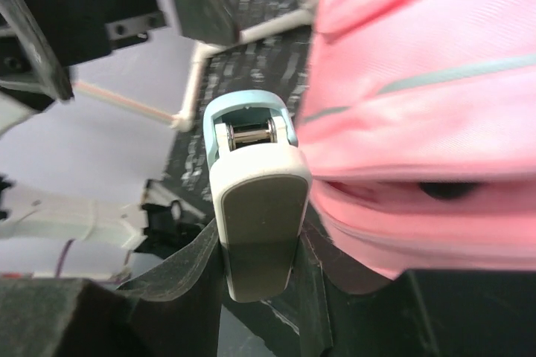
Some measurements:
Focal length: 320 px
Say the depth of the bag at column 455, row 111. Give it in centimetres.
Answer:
16.6
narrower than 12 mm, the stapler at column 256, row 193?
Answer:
nope
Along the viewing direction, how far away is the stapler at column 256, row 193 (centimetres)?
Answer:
9.2
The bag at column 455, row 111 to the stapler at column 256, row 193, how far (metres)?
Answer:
0.132
